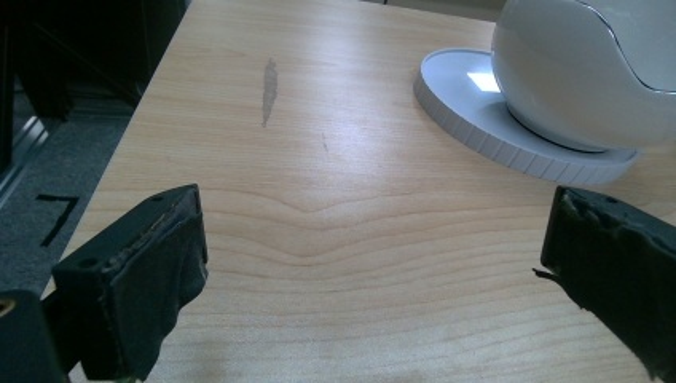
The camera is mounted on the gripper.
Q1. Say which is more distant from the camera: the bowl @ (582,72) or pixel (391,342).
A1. bowl @ (582,72)

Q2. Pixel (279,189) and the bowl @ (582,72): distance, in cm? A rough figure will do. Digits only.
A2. 17

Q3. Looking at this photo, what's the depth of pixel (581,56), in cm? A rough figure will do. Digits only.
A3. 17

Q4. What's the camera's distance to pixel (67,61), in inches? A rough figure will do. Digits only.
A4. 43

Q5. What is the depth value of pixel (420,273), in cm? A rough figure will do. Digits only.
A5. 15

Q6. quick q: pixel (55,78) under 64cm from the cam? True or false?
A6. False.

